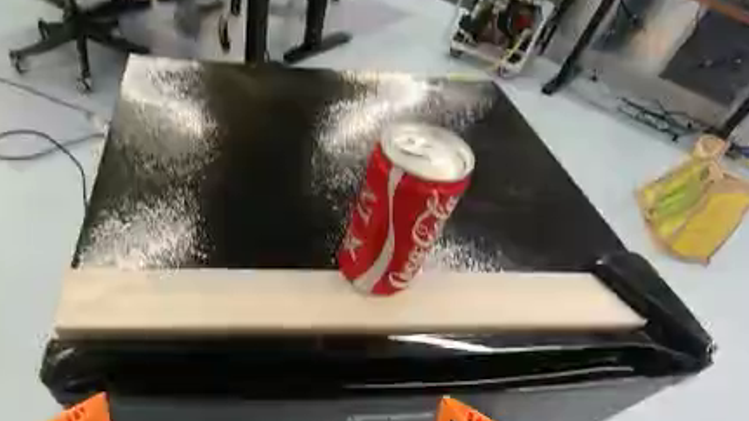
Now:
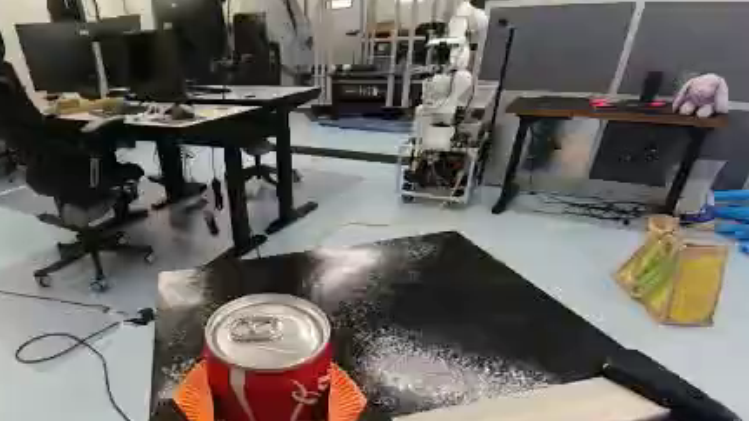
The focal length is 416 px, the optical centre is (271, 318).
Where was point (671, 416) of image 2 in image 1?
[644, 328]
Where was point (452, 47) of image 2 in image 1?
out of view
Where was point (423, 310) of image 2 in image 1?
hidden
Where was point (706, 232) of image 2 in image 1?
[748, 169]
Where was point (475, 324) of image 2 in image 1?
[476, 192]
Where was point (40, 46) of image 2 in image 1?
out of view
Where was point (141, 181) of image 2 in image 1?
out of view
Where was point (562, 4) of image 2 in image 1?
out of view
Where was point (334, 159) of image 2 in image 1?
out of view
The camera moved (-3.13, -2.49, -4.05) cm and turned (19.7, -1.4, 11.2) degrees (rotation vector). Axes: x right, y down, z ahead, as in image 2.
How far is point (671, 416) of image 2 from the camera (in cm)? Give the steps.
In image 1: (644, 328)
Lens distortion: too large to triangulate
Estimated depth ~ 34.0 cm
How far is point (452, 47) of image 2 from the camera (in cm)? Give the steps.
In image 1: out of view, so can't triangulate
Estimated depth ~ 246.9 cm
